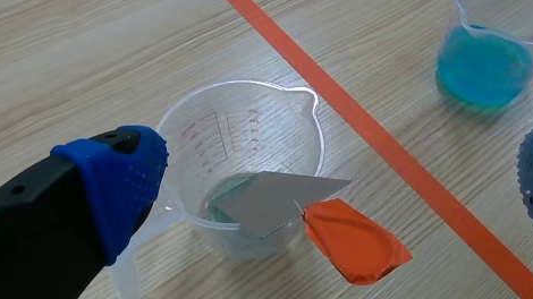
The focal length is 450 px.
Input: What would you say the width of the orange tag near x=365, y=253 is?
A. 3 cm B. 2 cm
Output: B
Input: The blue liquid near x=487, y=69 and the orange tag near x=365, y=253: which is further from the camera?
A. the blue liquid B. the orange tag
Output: A
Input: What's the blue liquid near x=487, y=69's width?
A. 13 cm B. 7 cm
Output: B
